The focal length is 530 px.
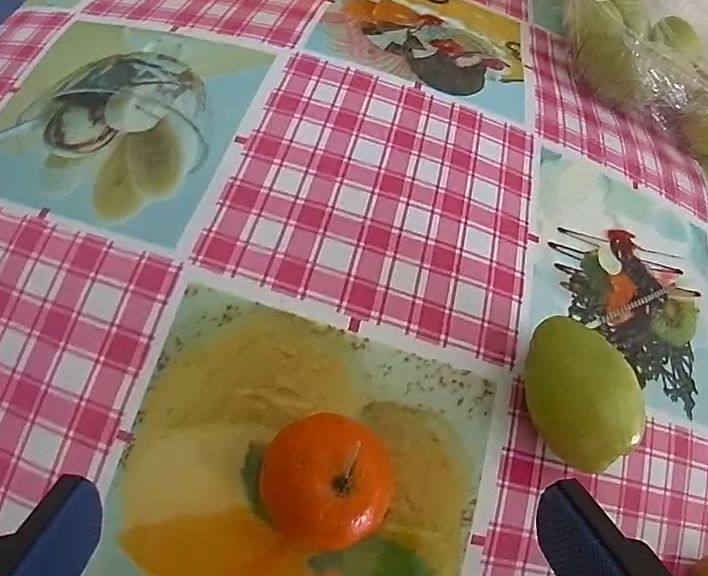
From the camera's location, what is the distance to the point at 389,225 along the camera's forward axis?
7.91 inches

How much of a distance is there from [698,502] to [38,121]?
0.33m

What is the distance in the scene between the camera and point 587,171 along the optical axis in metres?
0.24

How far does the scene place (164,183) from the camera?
0.620 feet

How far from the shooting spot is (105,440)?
0.14m

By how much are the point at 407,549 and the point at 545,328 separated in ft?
0.28

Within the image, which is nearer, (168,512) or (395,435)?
(168,512)

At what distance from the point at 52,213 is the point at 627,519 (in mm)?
247

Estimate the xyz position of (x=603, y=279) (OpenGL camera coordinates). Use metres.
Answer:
(0.110, 0.005, -0.215)

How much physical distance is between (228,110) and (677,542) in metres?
0.26

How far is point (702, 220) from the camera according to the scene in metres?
0.25

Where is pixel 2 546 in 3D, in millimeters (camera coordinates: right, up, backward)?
(-60, -44, -67)

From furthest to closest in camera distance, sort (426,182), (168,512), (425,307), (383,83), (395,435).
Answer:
1. (383,83)
2. (426,182)
3. (425,307)
4. (395,435)
5. (168,512)

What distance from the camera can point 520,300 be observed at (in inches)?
7.82

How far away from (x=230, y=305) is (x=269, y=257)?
23 millimetres

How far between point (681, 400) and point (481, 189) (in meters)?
0.13

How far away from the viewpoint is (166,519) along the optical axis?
13.8 cm

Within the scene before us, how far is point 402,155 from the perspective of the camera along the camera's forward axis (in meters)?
0.22

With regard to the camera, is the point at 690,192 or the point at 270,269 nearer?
the point at 270,269

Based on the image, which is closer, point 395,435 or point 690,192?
point 395,435

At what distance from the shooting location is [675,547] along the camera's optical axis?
0.541ft

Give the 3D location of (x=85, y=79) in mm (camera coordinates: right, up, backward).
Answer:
(-122, 99, -207)

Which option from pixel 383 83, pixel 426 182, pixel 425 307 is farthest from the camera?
pixel 383 83
